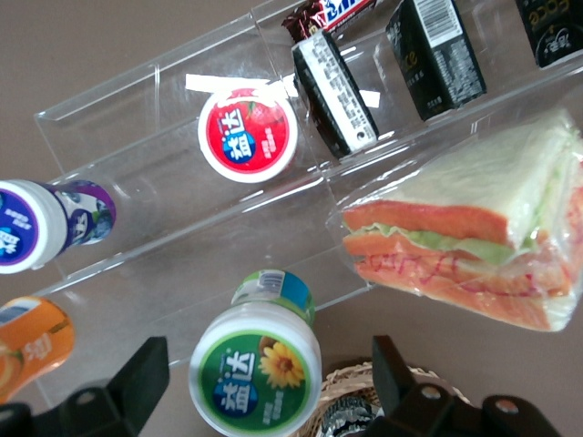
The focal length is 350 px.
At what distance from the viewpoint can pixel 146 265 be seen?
14.52 inches

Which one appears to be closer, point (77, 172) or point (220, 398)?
point (220, 398)

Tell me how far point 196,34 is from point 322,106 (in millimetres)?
205

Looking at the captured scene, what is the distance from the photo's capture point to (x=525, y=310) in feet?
0.388

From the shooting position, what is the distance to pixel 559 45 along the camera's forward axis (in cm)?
22.6

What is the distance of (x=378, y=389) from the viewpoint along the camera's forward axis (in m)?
0.127

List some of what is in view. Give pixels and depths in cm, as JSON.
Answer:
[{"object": "green gum", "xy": [254, 373], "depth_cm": 14.1}]

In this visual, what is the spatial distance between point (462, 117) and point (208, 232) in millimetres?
257

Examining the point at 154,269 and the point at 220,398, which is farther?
the point at 154,269

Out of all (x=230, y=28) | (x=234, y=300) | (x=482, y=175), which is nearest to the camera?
(x=482, y=175)

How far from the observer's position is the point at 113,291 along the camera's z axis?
367 mm

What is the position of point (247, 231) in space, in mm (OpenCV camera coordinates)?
(-50, 13, 362)

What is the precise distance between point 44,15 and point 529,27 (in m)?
0.430

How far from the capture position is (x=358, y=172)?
224 millimetres

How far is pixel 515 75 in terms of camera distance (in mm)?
330

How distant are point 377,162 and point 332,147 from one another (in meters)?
0.035

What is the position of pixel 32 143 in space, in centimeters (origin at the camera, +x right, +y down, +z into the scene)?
(-27.4, -7.9, 36.2)

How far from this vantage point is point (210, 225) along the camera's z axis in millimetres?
364
